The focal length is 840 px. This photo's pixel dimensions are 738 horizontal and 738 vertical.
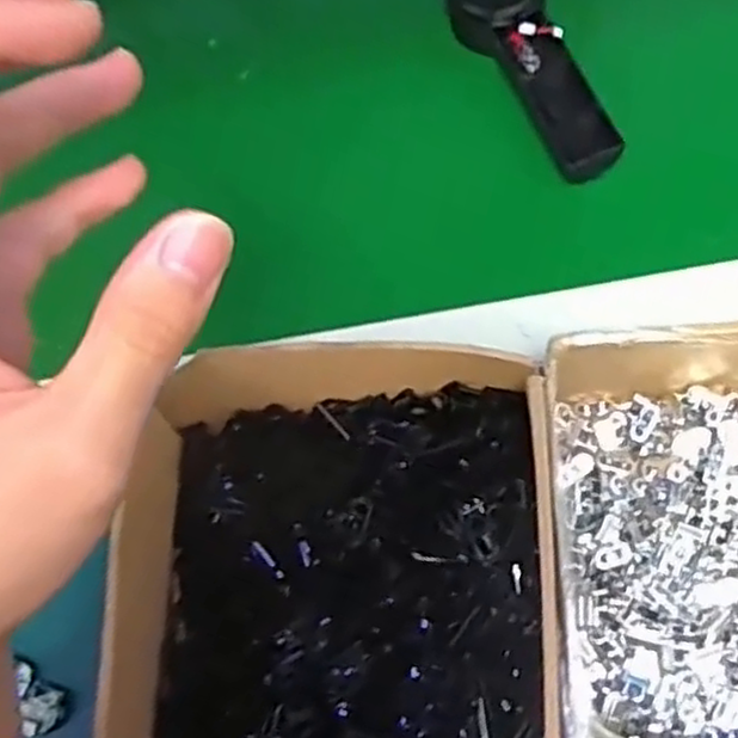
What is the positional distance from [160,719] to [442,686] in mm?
130

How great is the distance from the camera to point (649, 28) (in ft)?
4.179

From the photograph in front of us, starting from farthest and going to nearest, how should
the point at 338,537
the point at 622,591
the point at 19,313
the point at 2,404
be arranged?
1. the point at 338,537
2. the point at 622,591
3. the point at 19,313
4. the point at 2,404

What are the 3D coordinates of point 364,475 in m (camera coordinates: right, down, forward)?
(0.000, 0.055, 0.423)

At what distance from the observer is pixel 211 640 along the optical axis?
15.85 inches

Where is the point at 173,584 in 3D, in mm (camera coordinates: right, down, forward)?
(-95, 110, 431)

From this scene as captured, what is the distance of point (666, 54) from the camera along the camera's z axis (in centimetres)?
125.3

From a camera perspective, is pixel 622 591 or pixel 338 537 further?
pixel 338 537

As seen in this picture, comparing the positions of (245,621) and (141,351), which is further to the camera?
(245,621)

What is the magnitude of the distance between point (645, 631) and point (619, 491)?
7.4 centimetres

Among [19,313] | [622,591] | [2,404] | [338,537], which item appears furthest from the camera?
[338,537]

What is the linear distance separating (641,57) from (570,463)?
3.351 feet

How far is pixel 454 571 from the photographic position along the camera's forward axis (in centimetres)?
39.6

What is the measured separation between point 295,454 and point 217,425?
0.051m

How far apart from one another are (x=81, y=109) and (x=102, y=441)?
3.91 inches

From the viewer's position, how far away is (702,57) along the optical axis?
1.237m

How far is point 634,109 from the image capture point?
1248 millimetres

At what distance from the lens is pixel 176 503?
0.443 m

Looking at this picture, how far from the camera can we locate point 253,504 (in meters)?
0.424

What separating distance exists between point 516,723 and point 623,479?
13.3 centimetres

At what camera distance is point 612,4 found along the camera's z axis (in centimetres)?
127.8

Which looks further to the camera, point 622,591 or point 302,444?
point 302,444

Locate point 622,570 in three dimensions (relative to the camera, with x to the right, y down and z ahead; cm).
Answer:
(12.2, 9.7, 38.1)
